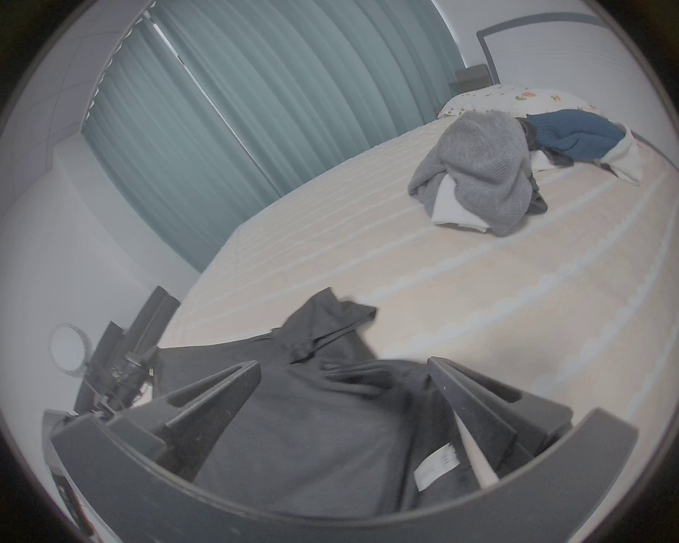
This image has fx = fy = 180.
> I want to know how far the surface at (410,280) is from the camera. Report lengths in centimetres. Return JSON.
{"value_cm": 21.4}
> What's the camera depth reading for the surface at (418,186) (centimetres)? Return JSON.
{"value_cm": 31.3}
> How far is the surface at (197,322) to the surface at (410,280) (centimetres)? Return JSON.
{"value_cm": 59.7}
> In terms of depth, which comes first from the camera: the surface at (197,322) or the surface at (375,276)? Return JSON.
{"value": "surface at (375,276)"}
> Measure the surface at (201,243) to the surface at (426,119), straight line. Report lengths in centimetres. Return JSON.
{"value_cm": 243.5}
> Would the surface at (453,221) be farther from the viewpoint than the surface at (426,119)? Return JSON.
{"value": false}
